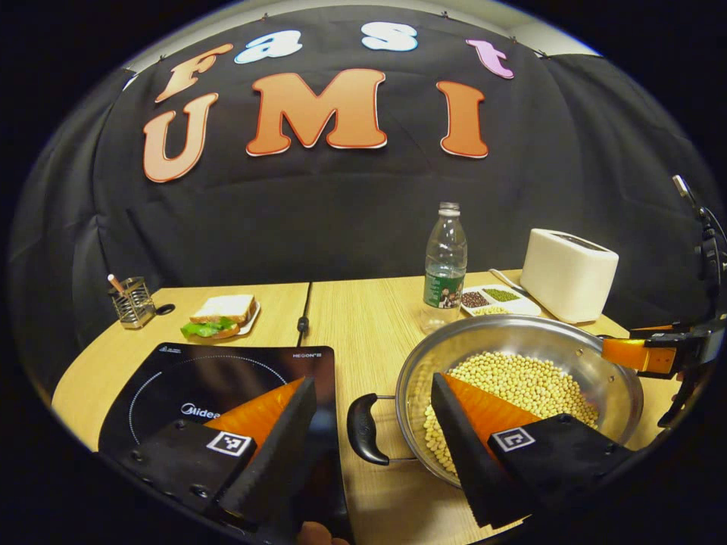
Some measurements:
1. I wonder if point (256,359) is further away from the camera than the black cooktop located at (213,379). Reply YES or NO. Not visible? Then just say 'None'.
YES.
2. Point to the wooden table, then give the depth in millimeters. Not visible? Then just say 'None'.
(365,318), 417 millimetres
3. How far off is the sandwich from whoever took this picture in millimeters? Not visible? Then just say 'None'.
349 millimetres.
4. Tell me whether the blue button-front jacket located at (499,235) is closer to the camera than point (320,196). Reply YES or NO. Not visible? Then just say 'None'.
None
